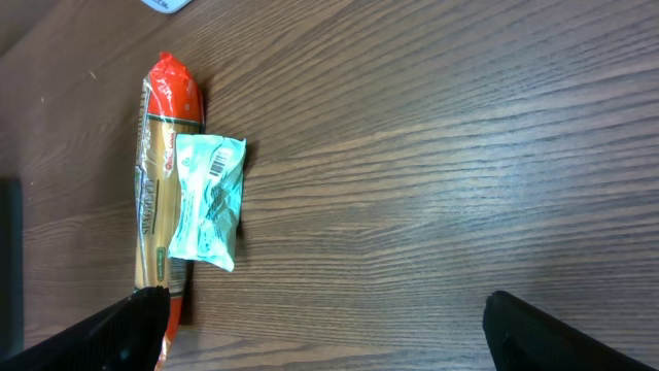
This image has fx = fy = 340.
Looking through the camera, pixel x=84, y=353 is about 0.064 metres away.
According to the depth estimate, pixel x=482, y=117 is 0.226 metres from the camera.
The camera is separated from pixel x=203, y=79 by 0.372 metres.
